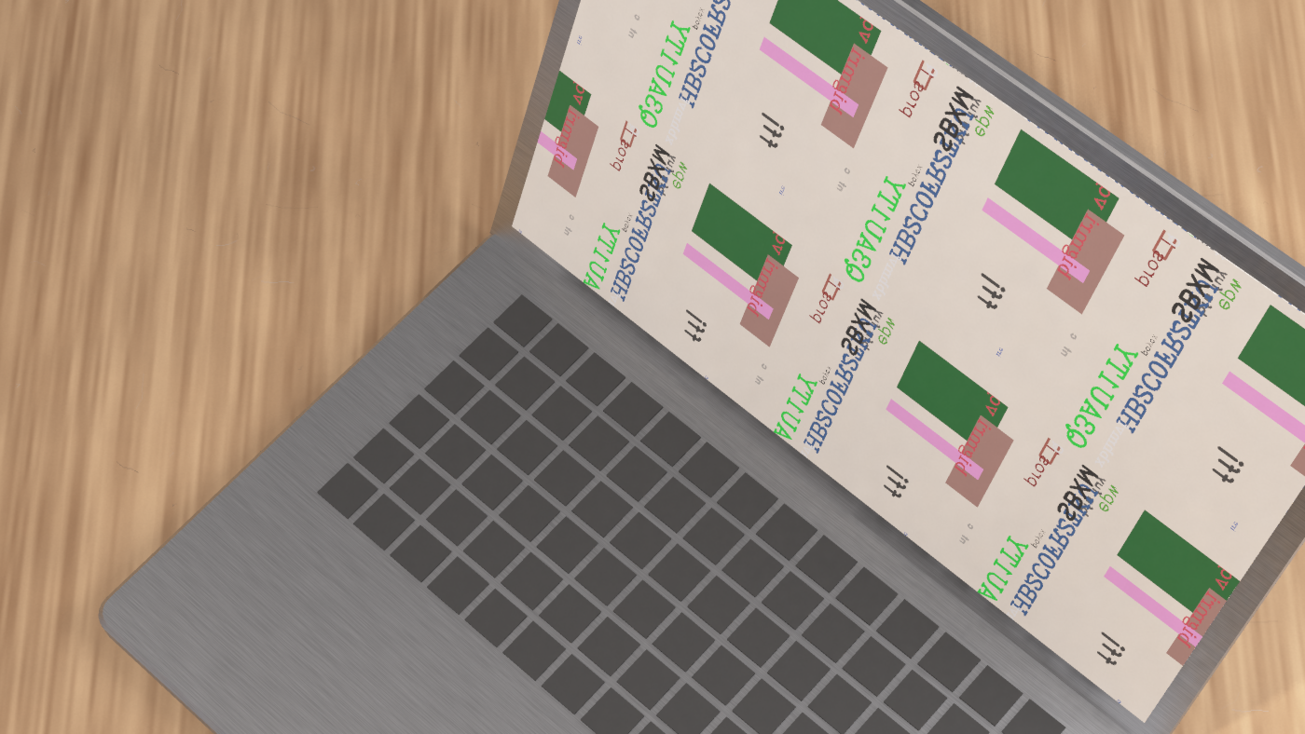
In this picture, how far from the camera is the laptop near (772,420), in cm? Digits only.
89.3

What depth would a depth sensor at the camera report for the spot at pixel (1224,129), in cm? Digits only.
97.4

Compute the depth of the spot at pixel (697,387) in camera coordinates. Use cm. Digits only.
91.1

How far do you reckon the spot at pixel (299,591) is from the laptop near (772,420), in cm? Digits only.
18.4

Judging from the image, how far is the spot at pixel (236,654) from the spot at pixel (697,387), in cm? Digits only.
19.7

camera to the spot at pixel (695,285) distance pls
Use cm. Digits only.
88.8

How far is the spot at pixel (685,342) away from the spot at pixel (1045,676), in cm? Digits only.
18.0

